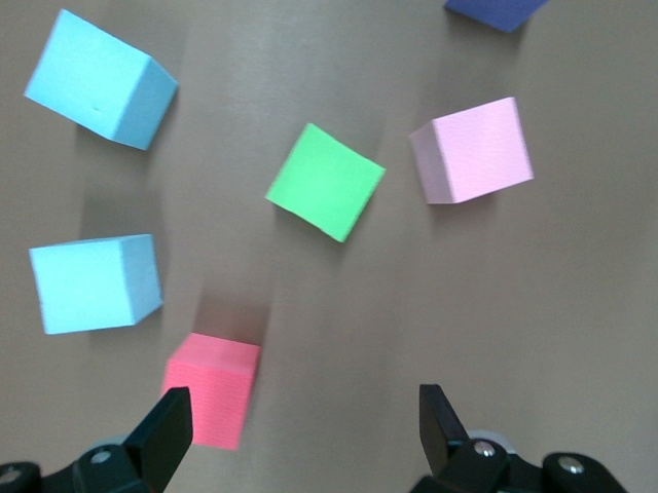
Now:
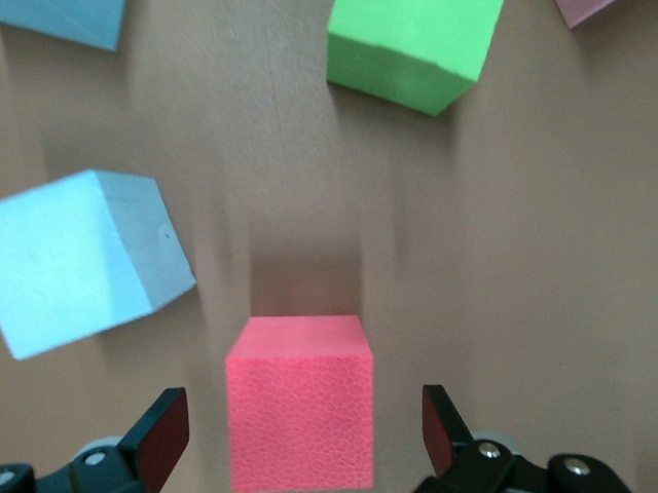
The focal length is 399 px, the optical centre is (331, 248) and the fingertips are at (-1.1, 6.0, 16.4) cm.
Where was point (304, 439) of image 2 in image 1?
[203, 415]
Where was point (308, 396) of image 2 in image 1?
[211, 391]
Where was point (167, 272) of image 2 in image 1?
[146, 297]
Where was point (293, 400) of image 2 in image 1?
[202, 391]
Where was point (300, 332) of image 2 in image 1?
[218, 351]
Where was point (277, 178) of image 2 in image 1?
[228, 250]
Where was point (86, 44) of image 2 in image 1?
[128, 145]
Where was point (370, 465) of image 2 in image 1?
[237, 437]
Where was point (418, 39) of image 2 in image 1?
[314, 214]
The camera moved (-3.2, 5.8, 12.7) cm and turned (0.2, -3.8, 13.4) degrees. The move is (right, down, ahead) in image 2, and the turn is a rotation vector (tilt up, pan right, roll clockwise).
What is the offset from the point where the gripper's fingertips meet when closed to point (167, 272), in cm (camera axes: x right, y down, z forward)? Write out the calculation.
In image 1: (146, 297)
Lens distortion: small
Corrected for the turn = (146, 297) rotated by (-0.2, 3.8, -13.4) degrees = (193, 335)
Disparity in y = 335 − 272 = 63 px
Pixels from centre = 335 − 248 = 87 px
Depth = (focal length × move down − pixels from centre × move ahead) ÷ disparity = (399 × 5.8 − 87 × 12.7) ÷ 63 = (2314.2 − 1104.9) ÷ 63 = 1209.3 ÷ 63 = 19.2 cm
Right of the camera = (x − centre x) × depth ÷ focal length = (167 − 331) × 19.2 ÷ 399 = -7.9 cm
Down from the camera = (y − centre y) × depth ÷ focal length = (272 − 248) × 19.2 ÷ 399 = 1.2 cm
Offset = (right, down, depth) − fingertips = (-7.9, 1.2, 19.2) − (-1.1, 6.0, 16.4) = (-6.8, -4.8, 2.8) cm
Between the fingers? no
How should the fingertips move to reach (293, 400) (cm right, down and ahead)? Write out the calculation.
In image 1: (202, 391)
Lens distortion: small
Corrected for the turn = (202, 391) rotated by (-0.2, 3.8, -13.4) degrees = (266, 413)
Disparity in x = 266 − 293 = -27 px
Pixels from centre = 266 − 331 = -65 px
Depth = (focal length × move right − pixels from centre × move ahead) ÷ disparity = (399 × (-3.2) − (-65) × 12.7) ÷ (-27) = (-1276.8 − (-825.5)) ÷ (-27) = -451.3 ÷ (-27) = 16.7 cm
Right of the camera = (x − centre x) × depth ÷ focal length = (293 − 331) × 16.7 ÷ 399 = -1.6 cm
Down from the camera = (y − centre y) × depth ÷ focal length = (400 − 248) × 16.7 ÷ 399 = 6.4 cm
Offset = (right, down, depth) − fingertips = (-1.6, 6.4, 16.7) − (-1.1, 6.0, 16.4) = (-0.5, 0.4, 0.3) cm
Between the fingers? yes
